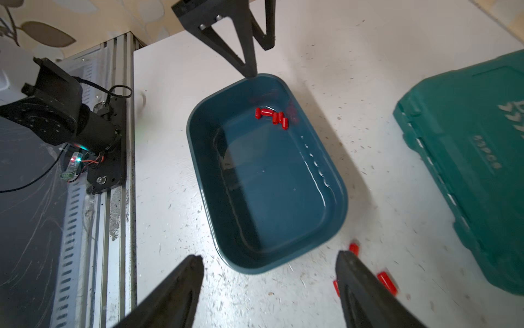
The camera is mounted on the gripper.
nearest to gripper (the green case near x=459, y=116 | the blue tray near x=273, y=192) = The blue tray
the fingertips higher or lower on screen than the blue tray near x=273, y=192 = Lower
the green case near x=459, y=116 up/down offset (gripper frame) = 3.3 cm up
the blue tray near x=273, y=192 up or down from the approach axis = Down
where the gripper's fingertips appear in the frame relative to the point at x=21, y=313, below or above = Above
